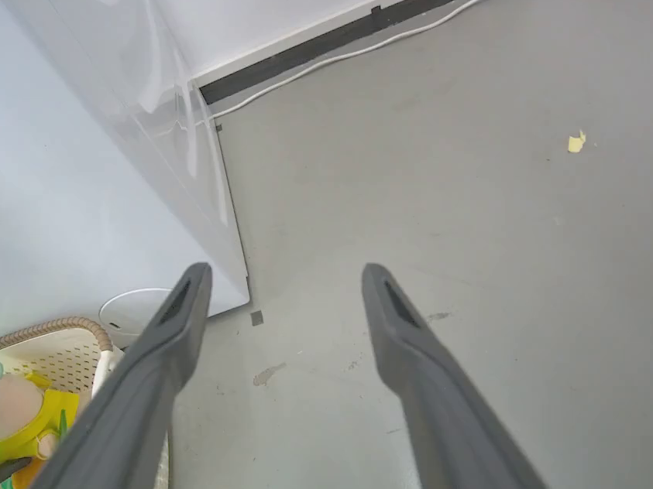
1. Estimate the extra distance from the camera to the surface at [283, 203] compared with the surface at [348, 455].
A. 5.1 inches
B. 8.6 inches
B
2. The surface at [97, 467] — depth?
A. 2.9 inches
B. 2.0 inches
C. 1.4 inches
B
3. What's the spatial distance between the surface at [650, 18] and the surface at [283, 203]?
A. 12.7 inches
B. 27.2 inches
B
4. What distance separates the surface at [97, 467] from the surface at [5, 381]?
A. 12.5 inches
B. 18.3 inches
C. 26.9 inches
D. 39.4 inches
B
